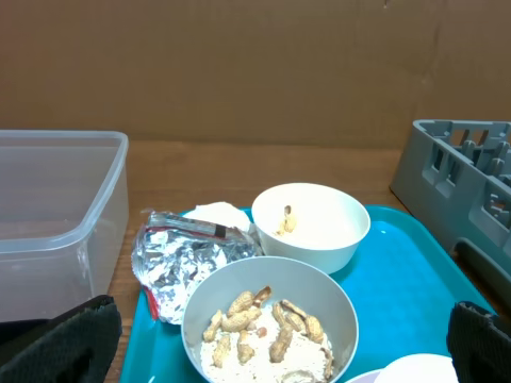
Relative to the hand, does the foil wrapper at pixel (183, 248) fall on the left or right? left
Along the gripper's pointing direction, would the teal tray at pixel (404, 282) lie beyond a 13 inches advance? no
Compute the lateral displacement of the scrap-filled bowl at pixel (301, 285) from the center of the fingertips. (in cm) right by 1.4
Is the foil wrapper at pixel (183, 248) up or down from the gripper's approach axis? down
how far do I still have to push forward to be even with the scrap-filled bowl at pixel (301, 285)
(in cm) 15.1
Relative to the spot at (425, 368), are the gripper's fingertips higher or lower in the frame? higher
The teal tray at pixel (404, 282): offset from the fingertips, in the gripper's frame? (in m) right by 0.119; down by 0.160; forward by 0.199
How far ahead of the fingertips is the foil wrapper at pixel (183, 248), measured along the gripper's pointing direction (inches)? 6.6
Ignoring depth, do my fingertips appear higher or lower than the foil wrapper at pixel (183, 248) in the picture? lower
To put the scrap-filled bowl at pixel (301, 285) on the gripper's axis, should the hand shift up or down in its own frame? down
